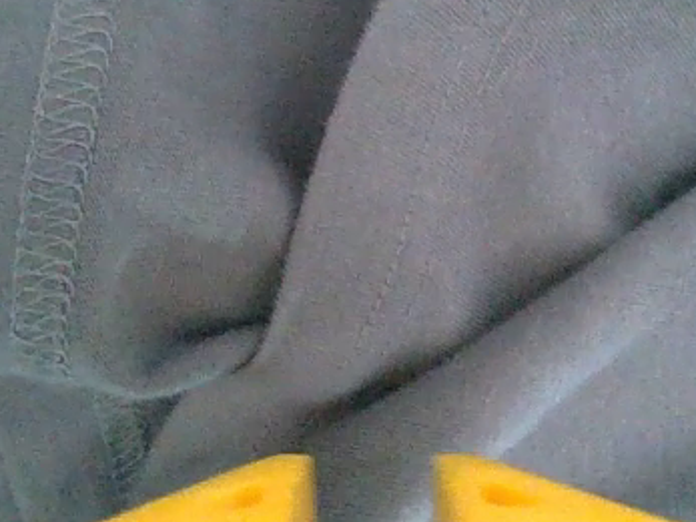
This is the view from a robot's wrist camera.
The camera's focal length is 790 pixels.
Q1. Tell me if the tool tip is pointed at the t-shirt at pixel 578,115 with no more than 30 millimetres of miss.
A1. no

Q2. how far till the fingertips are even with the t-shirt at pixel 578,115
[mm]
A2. 53 millimetres

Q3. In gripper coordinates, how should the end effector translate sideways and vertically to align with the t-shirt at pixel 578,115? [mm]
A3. right 34 millimetres, up 28 millimetres

